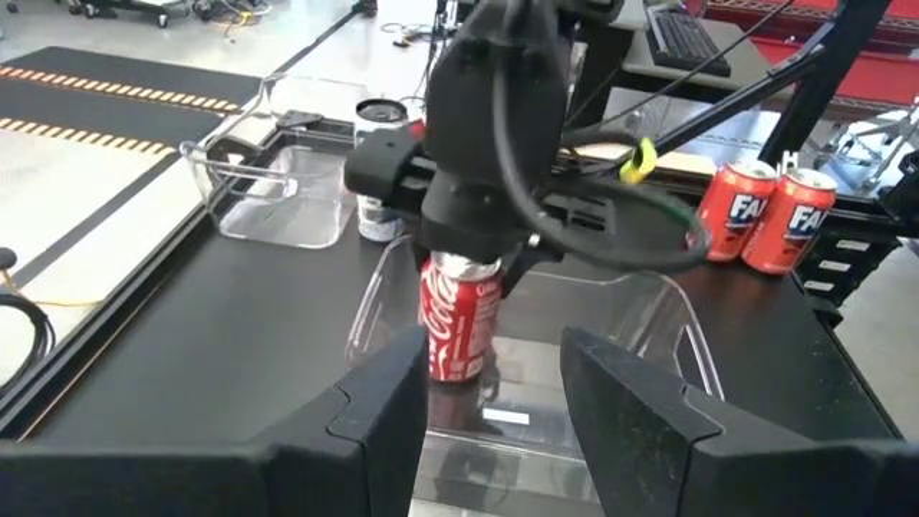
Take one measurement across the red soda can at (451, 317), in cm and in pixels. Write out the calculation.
Actual span ~ 6.3 cm
Edge pixels: (419, 315), (497, 321)
Apparent span = sqrt((497 - 419)**2 + (321 - 315)**2) = 78 px
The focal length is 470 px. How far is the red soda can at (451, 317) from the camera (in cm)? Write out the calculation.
Distance = focal length * actual span / apparent span = 470 * 6.3 / 78 = 38.0 cm
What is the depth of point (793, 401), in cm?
44.5
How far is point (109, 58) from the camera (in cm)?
313.1
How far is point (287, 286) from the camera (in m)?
0.49
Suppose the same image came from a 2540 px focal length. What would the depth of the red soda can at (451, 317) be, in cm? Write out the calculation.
Distance = focal length * actual span / apparent span = 2540 * 6.3 / 78 = 205.2 cm
